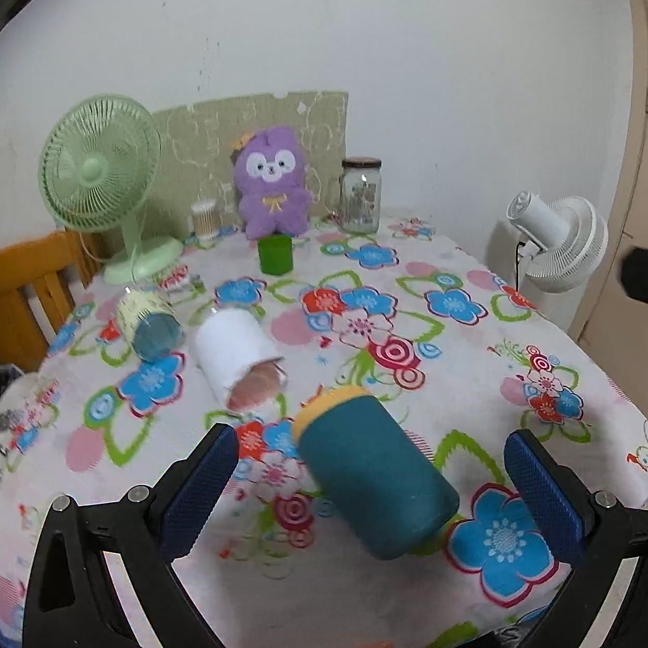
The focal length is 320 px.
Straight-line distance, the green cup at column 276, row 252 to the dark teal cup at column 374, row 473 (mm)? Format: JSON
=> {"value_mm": 350}
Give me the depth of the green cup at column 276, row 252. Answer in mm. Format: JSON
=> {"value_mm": 426}
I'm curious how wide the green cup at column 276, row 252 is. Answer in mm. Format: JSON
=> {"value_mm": 50}
